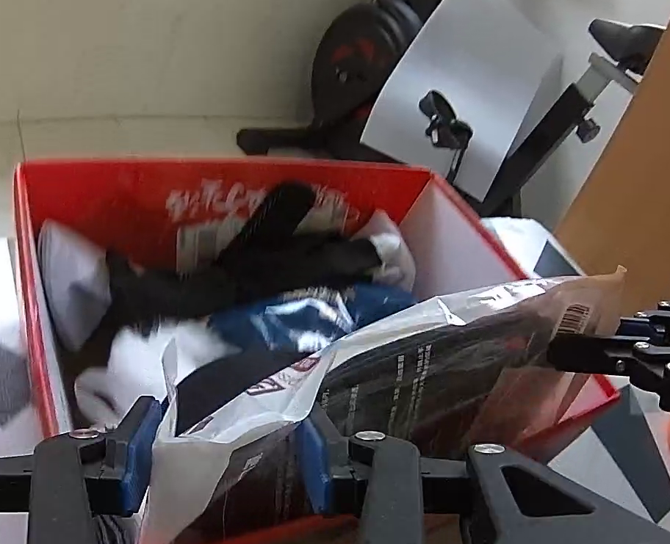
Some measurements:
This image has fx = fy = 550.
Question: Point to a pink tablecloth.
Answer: Pink tablecloth not found

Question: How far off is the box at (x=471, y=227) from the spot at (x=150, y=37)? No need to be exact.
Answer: 136 cm

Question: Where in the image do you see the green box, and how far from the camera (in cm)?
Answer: Not in this picture

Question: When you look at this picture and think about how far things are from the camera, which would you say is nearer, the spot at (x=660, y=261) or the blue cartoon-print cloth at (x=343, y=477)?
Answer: Not found

